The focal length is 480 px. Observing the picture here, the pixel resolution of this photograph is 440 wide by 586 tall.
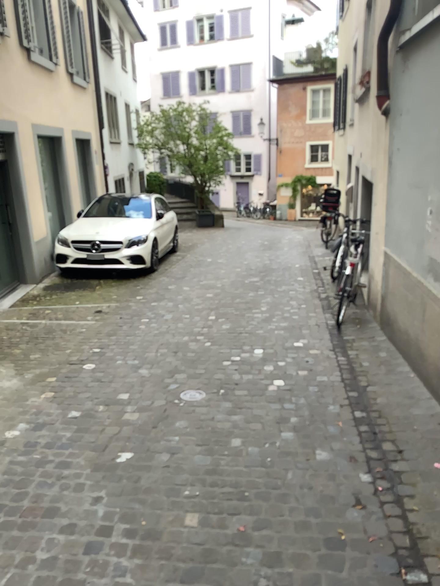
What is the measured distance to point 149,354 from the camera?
4484 millimetres

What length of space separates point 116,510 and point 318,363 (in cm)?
228

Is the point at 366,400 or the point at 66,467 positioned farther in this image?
the point at 366,400

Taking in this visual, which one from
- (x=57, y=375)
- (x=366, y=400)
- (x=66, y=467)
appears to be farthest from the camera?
(x=57, y=375)

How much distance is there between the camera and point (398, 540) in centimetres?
209

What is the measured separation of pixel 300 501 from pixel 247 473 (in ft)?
1.12

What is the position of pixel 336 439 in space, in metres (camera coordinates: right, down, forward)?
(0.72, 0.93, 2.91)

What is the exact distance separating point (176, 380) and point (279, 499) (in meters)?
1.65

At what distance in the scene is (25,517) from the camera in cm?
228

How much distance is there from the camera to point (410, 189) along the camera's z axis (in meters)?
3.99

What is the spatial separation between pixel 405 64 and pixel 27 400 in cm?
399

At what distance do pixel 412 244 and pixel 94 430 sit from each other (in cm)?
287

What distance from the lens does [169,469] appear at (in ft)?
8.68

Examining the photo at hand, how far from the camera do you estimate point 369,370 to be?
389cm

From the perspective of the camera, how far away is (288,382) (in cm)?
377

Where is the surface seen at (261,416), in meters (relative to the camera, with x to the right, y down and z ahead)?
(0.28, 0.88, 3.22)

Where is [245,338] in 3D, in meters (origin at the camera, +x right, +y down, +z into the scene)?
(0.27, 0.53, 4.85)

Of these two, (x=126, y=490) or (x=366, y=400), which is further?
(x=366, y=400)

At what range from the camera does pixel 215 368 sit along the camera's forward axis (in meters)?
4.10

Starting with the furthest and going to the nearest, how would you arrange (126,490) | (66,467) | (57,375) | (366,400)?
(57,375), (366,400), (66,467), (126,490)

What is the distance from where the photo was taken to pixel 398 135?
4.18 metres

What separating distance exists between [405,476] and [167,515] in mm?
1257
